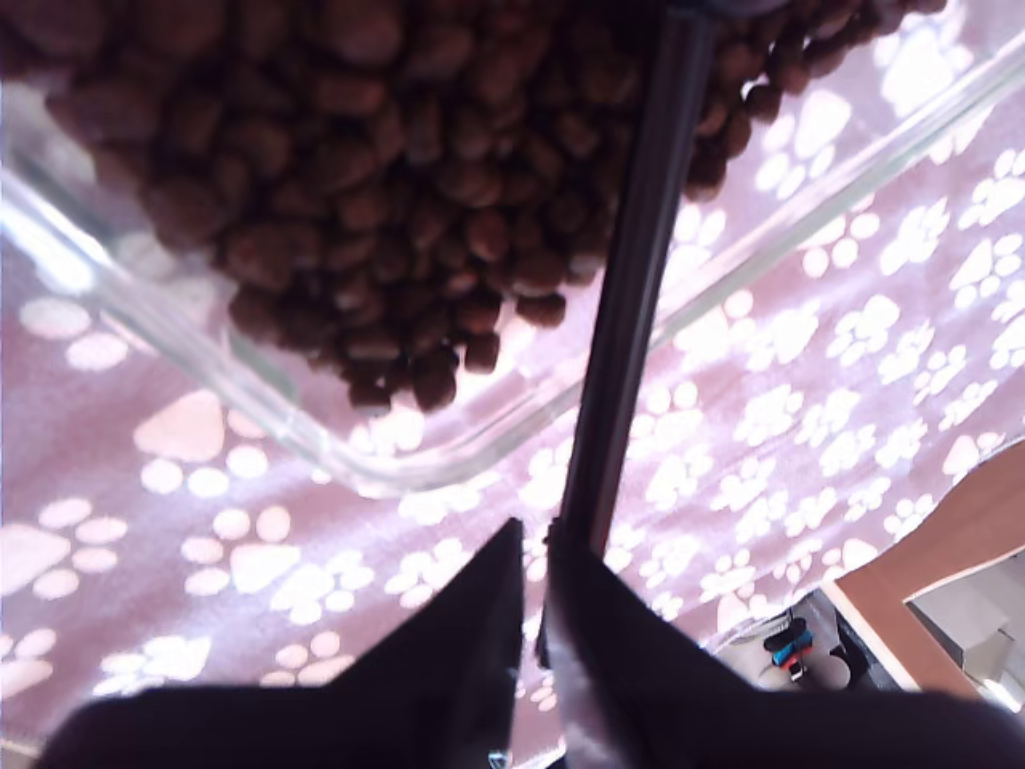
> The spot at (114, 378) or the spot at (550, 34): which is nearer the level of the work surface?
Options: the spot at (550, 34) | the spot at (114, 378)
the spot at (114, 378)
